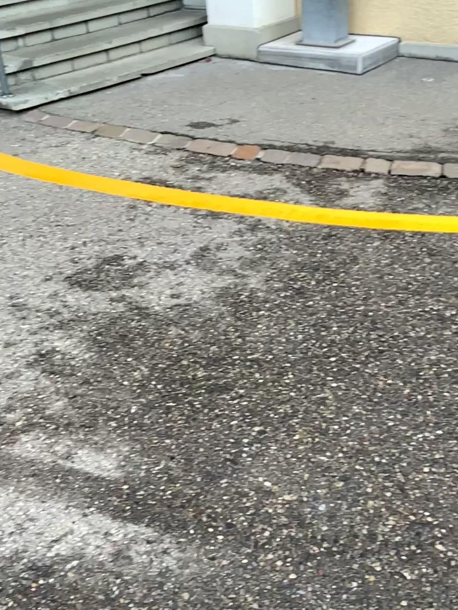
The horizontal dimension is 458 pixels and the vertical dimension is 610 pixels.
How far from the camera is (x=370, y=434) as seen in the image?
2.15m

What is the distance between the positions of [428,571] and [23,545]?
3.20 ft

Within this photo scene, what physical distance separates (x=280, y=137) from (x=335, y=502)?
107 inches

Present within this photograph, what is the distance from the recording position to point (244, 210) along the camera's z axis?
3.52 m

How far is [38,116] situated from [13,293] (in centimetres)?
217

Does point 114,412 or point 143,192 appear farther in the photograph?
point 143,192

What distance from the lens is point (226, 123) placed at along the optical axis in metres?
4.51

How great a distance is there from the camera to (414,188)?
361cm

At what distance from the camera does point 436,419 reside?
2.18 m

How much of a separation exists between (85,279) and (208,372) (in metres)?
0.82

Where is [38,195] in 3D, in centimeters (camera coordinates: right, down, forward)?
(-91, -52, 376)

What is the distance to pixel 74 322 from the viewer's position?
274 centimetres

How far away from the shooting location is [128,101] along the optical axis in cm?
497

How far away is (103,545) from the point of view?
1.86 meters

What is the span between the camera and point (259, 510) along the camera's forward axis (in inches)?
75.7

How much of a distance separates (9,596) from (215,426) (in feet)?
2.40

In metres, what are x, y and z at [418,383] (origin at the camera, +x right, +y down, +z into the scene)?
(0.58, 0.24, 2.33)

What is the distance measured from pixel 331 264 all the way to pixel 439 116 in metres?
1.90

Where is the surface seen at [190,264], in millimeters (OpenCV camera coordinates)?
(-153, -161, 3090)
